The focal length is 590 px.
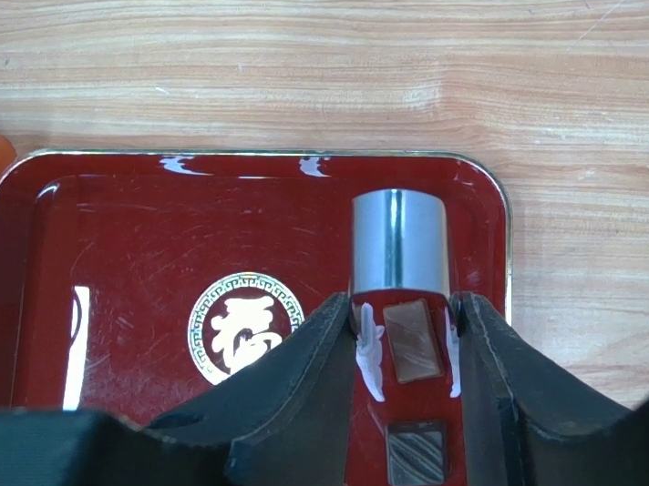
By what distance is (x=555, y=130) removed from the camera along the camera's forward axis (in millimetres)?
267

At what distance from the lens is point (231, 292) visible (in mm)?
285

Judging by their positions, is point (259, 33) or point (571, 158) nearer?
point (571, 158)

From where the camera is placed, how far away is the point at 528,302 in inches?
10.22

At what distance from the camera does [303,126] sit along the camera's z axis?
0.291 meters

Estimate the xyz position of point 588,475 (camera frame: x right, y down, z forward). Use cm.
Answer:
(1.9, 1.7, 4.1)

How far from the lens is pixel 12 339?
11.75 inches

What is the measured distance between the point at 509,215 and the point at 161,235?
0.164 meters

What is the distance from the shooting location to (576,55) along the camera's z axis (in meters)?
0.269

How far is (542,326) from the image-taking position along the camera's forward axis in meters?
0.257

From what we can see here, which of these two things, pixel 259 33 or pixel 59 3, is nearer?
pixel 259 33

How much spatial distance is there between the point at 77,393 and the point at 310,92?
7.12 inches

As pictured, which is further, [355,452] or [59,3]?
[59,3]

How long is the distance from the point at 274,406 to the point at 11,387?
0.261 metres

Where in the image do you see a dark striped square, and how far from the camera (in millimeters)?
(416, 454), 249 millimeters

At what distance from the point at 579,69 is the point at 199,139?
18.8 cm

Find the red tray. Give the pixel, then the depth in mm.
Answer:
[104, 231], 300 mm

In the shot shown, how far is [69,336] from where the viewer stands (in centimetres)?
29.7

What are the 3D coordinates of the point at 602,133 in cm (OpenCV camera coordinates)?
(13.2, -5.2, 26.3)
